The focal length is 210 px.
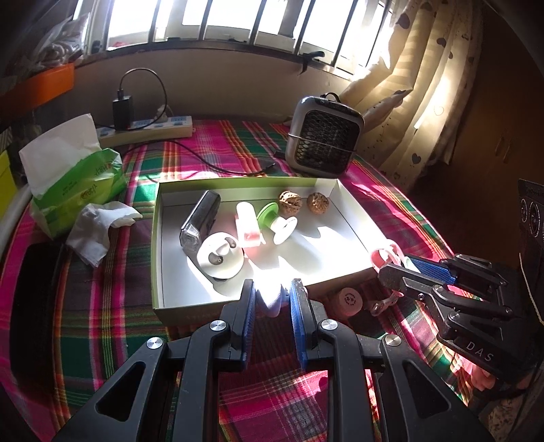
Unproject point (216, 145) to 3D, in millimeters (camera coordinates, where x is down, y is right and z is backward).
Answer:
(-164, -105, -365)

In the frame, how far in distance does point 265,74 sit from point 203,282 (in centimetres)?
57.2

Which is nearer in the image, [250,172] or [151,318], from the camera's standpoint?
[151,318]

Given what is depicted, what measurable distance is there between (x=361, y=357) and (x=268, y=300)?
6.2cm

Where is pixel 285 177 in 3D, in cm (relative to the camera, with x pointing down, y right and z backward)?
(-6.8, 1.8, -25.8)

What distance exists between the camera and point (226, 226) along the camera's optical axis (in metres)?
0.227

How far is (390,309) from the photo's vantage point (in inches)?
7.73

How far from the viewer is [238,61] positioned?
1.381 feet

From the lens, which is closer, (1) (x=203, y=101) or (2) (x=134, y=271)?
(2) (x=134, y=271)

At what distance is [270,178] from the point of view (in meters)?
0.250

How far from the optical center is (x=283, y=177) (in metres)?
0.257

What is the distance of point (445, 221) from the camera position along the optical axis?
755 millimetres

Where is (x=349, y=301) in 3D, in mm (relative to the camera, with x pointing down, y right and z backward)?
(64, 71, -175)

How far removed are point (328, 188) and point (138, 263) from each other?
0.864ft

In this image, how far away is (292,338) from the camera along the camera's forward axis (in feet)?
0.522

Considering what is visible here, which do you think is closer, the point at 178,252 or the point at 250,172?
the point at 178,252

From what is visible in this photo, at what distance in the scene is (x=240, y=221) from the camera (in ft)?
0.673

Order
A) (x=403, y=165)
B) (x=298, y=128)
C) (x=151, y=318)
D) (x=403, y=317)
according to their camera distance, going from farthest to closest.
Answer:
(x=403, y=165), (x=298, y=128), (x=403, y=317), (x=151, y=318)

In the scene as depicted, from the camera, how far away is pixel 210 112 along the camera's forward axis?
0.499m

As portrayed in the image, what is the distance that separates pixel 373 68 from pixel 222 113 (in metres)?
0.475

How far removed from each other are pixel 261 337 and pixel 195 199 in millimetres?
167

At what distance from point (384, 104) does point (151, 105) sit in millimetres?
652

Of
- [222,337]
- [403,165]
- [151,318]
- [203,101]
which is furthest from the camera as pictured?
[403,165]
